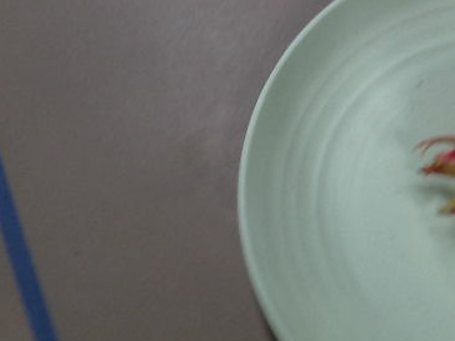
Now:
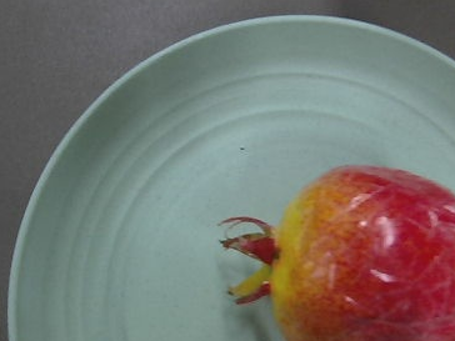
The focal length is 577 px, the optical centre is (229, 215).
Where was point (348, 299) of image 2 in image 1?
moved
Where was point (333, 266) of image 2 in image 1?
moved
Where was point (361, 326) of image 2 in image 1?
moved
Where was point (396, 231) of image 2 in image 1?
moved
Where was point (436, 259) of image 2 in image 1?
out of view
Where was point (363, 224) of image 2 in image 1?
moved
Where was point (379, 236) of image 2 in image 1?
moved
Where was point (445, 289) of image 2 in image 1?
out of view
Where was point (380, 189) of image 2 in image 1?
moved
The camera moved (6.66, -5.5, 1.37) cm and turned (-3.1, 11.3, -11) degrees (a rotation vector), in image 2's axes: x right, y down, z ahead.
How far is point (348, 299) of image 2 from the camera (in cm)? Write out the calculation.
Match in image 1: it moved, so can't triangulate
Estimated depth ≈ 18.3 cm
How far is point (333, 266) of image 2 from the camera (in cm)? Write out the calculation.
Match in image 1: it moved, so can't triangulate
Estimated depth ≈ 18.5 cm
